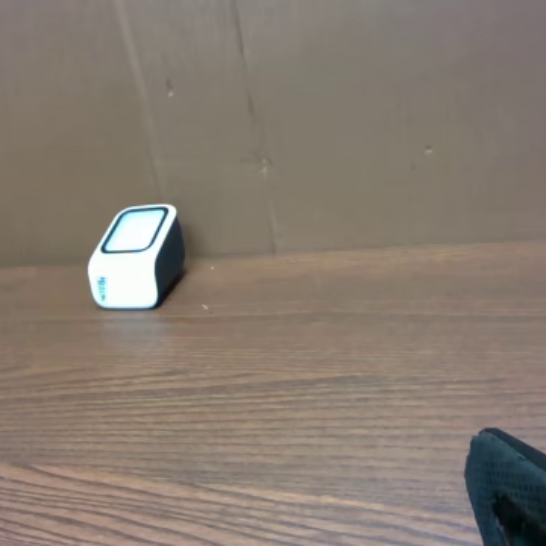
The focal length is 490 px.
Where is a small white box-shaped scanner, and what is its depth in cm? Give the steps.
Location: (135, 267)
Endpoints: (91, 257), (184, 257)
Size in the image = 184 - 91 = 93 px
Actual size: about 11.3 cm
Depth = focal length * actual size / size in the image = 490 * 11.3 / 93 = 59.5 cm
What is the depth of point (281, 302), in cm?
53.5
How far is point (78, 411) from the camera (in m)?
0.42
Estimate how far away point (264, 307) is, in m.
0.53
